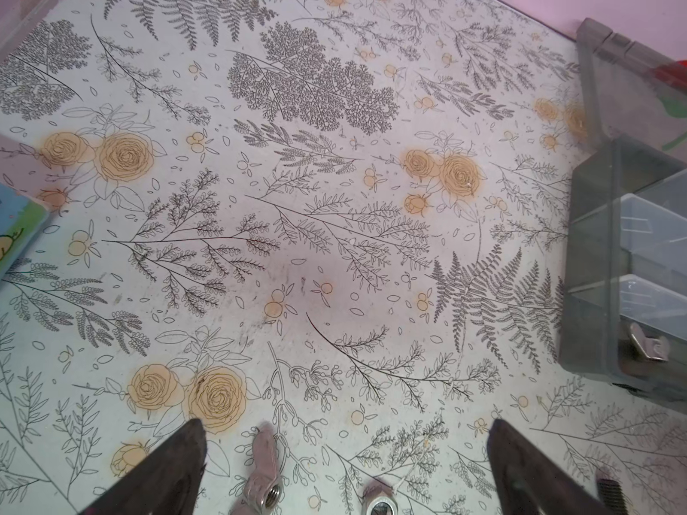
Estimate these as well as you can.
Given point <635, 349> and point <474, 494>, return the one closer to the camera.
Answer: Point <474, 494>.
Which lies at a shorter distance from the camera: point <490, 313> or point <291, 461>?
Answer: Point <291, 461>.
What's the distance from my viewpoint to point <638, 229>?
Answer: Around 9.8 in.
